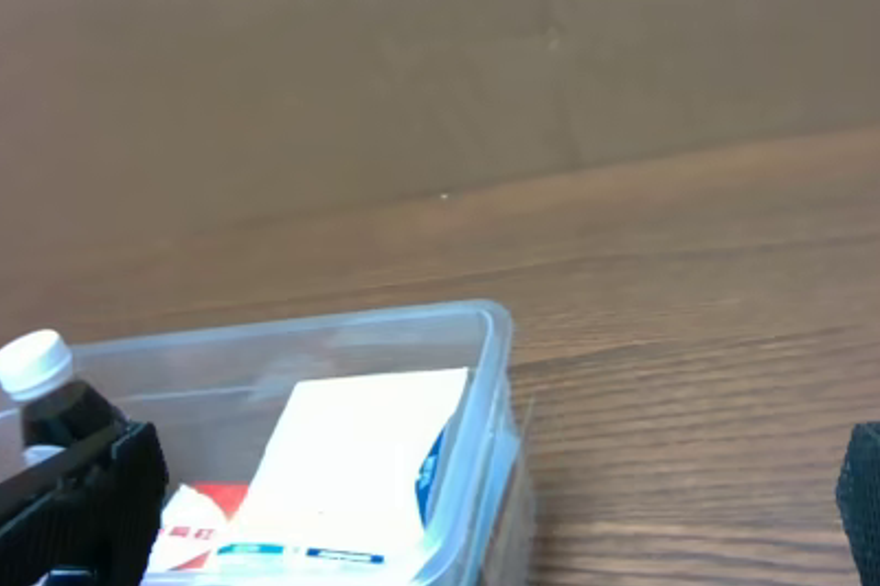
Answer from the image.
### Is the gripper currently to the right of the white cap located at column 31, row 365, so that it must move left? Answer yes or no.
yes

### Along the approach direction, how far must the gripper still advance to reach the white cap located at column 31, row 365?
Around 196 mm forward.

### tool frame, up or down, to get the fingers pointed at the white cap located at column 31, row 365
The gripper should go down.

